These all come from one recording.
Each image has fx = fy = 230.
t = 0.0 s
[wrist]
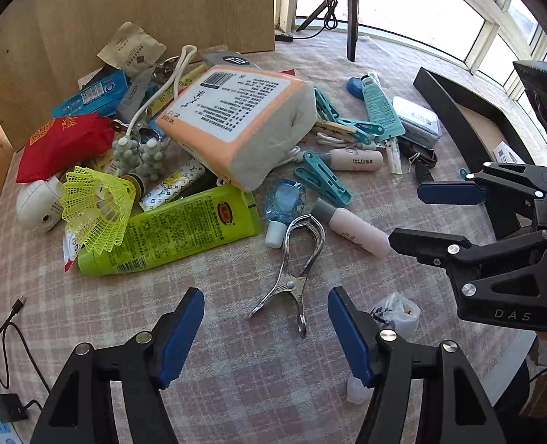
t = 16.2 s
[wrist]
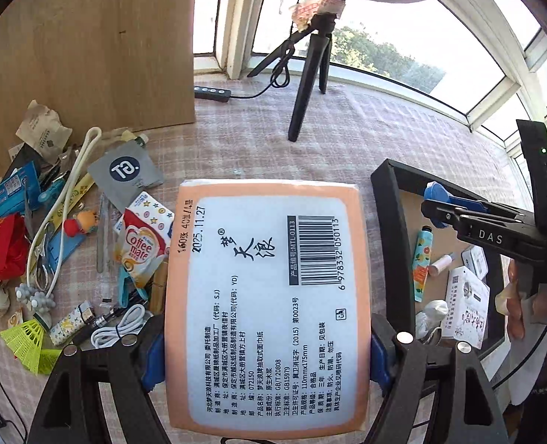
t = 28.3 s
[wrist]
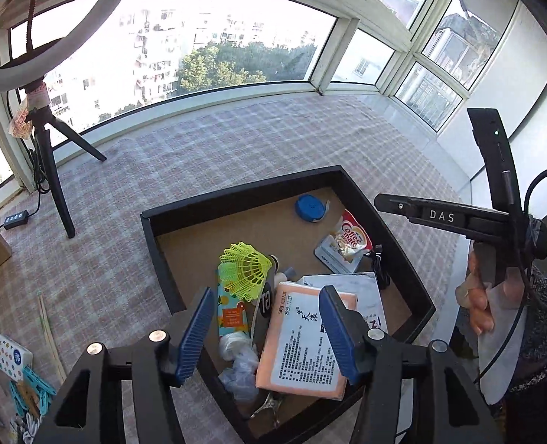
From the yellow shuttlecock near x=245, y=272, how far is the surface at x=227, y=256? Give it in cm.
2.8
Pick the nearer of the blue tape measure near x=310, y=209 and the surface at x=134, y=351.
surface at x=134, y=351
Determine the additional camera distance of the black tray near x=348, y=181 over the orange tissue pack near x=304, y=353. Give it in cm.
21.6
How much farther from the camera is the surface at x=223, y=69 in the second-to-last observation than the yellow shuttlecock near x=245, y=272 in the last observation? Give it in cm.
6.8
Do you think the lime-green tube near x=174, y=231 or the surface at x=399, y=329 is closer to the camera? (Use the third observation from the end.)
surface at x=399, y=329
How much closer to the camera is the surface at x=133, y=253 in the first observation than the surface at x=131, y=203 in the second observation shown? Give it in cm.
6.0
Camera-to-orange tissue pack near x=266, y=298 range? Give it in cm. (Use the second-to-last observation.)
7.5
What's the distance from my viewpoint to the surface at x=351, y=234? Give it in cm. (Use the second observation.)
8.5
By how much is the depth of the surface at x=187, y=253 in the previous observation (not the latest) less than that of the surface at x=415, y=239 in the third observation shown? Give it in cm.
37.0
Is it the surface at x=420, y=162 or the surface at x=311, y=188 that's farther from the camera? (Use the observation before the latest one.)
surface at x=420, y=162
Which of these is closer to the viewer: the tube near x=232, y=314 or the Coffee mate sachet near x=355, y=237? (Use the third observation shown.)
tube
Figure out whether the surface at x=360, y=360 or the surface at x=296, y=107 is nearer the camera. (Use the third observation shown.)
surface at x=360, y=360
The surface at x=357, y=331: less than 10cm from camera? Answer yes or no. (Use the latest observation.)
yes
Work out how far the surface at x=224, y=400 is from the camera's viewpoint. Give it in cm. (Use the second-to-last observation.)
6.1
